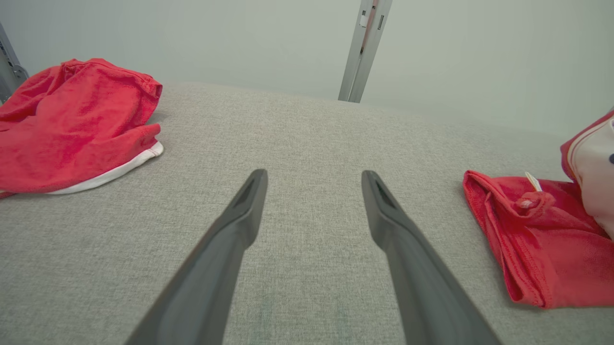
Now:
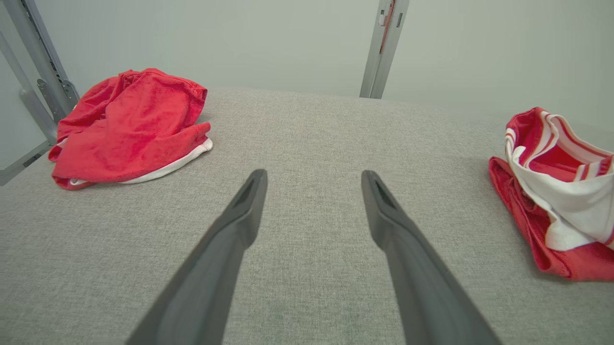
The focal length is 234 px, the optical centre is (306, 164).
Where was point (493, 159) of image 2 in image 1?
[468, 172]
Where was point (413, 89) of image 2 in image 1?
[392, 93]
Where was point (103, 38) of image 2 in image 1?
[61, 21]
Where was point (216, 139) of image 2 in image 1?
[168, 142]
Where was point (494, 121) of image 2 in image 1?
[469, 132]
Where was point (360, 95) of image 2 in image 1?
[339, 98]
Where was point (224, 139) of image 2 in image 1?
[179, 142]
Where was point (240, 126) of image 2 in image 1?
[200, 128]
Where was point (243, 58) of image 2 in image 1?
[217, 51]
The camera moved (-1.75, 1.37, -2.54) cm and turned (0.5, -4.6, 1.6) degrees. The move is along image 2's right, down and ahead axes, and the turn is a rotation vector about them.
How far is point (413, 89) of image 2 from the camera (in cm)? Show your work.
In image 1: (392, 93)
Lens distortion: small
With the camera's turn undone = (392, 93) rotated by (-0.5, 4.6, -1.6) degrees = (412, 90)
Shift in x = 412 - 413 = -1 px, too small to triangulate
Depth by eye ~ 75.3 cm
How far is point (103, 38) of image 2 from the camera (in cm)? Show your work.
In image 1: (61, 21)
Lens distortion: too large to triangulate
Depth by eye ~ 66.5 cm
